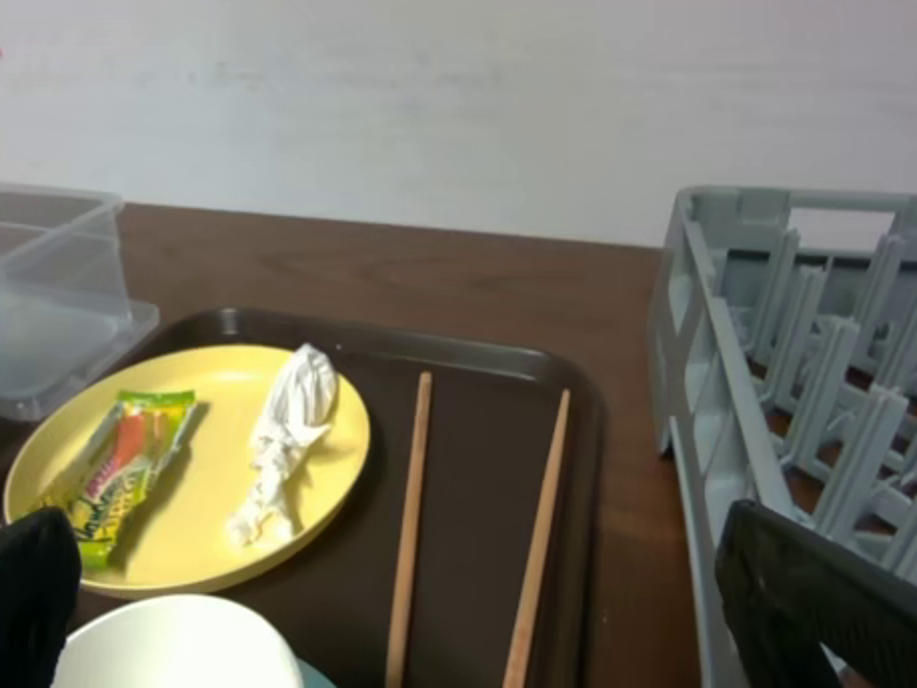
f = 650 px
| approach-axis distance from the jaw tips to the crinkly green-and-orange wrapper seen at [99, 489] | 19 cm |
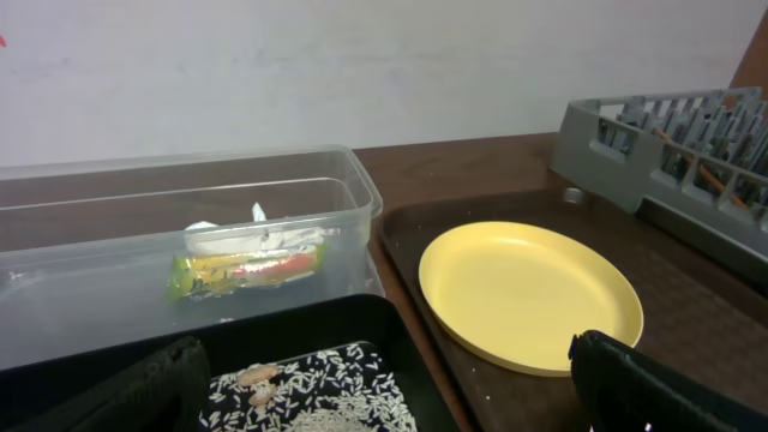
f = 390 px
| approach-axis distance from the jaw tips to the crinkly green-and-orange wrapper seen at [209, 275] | 14 cm |
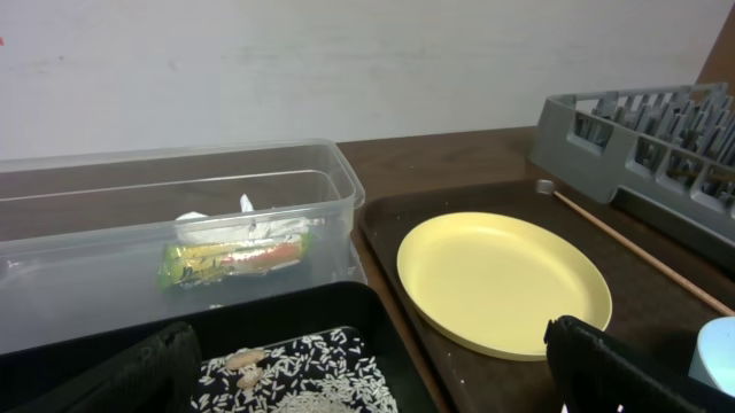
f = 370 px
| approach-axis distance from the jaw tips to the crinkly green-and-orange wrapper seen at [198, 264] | 14 cm |
